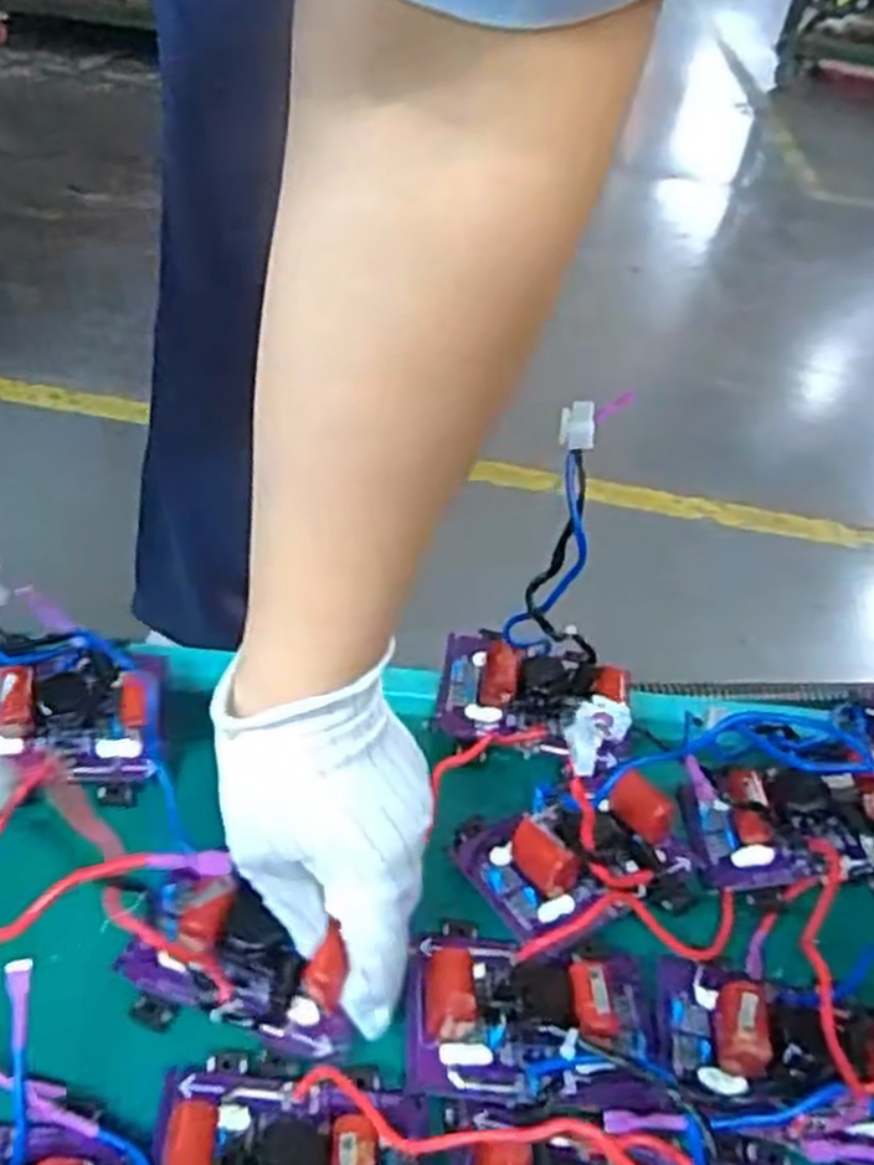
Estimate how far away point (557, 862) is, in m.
0.424
